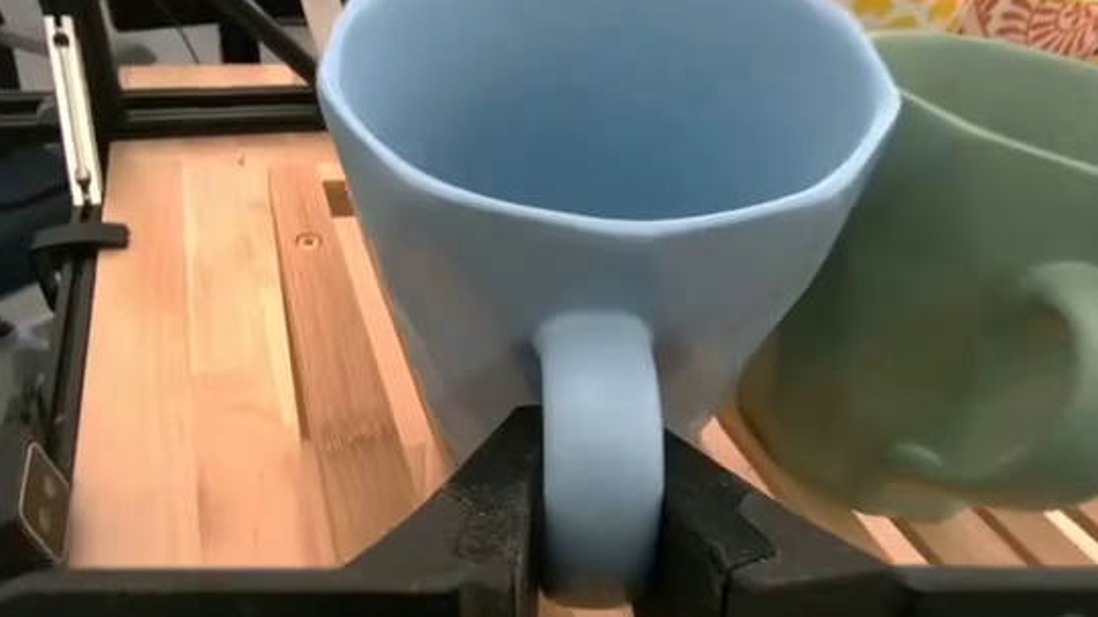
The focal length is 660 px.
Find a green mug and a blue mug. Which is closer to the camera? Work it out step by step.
Green mug: pixel (973, 295), depth ≈ 11.9 cm
Blue mug: pixel (607, 171), depth ≈ 15.9 cm
Compare the depths: 11.9 < 15.9
Closer to the camera: green mug
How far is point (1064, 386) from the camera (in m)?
0.105
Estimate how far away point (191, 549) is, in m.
0.316
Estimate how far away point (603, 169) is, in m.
0.159
